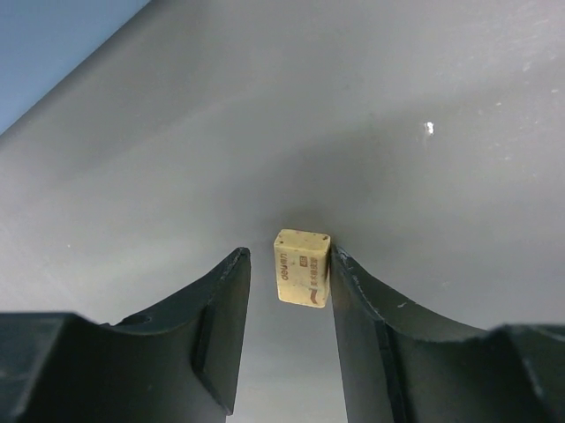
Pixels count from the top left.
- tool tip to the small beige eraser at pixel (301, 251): 0.012 meters.
